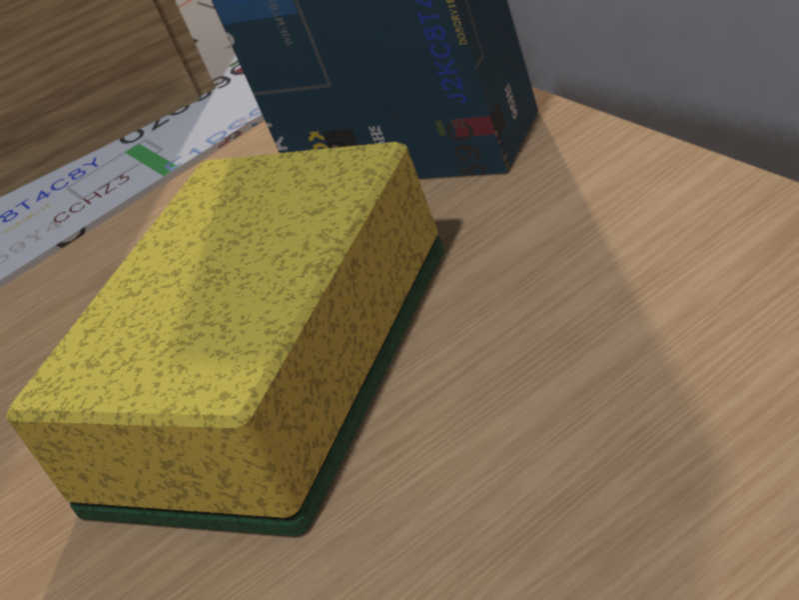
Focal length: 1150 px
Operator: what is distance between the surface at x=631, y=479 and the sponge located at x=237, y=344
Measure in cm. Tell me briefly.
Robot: Around 9.9 cm.
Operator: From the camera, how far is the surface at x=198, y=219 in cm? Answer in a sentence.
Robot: The surface at x=198, y=219 sits about 33.6 cm away.
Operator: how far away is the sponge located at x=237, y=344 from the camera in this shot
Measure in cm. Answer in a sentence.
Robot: The sponge located at x=237, y=344 sits about 28.0 cm away.
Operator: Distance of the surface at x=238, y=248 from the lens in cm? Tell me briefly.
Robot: Depth: 31.5 cm.
